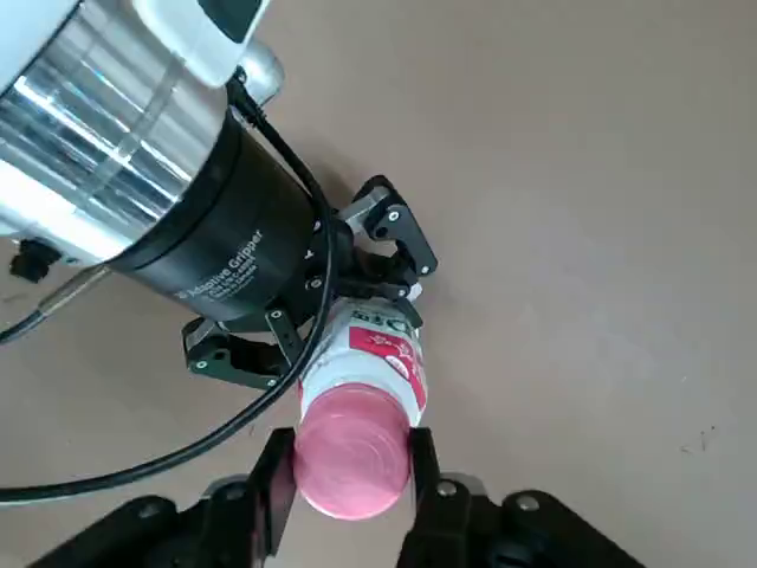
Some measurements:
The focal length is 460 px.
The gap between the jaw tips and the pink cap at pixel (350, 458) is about 0.5 inches.
